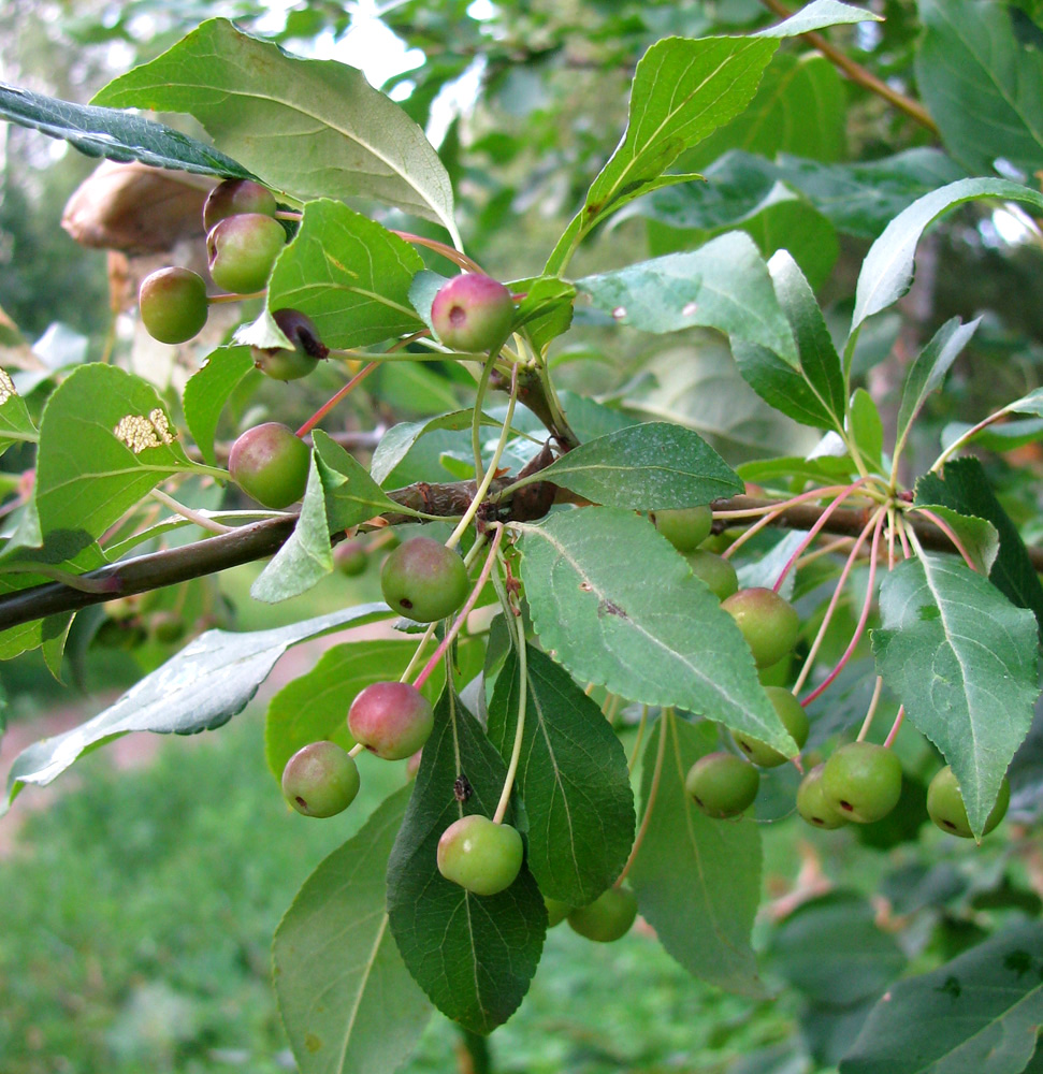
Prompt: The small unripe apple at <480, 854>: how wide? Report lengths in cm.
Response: 1.6 cm

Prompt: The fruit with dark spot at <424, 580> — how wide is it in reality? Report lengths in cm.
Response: 1.6 cm

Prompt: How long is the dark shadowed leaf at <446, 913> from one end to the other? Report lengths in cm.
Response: 6.9 cm

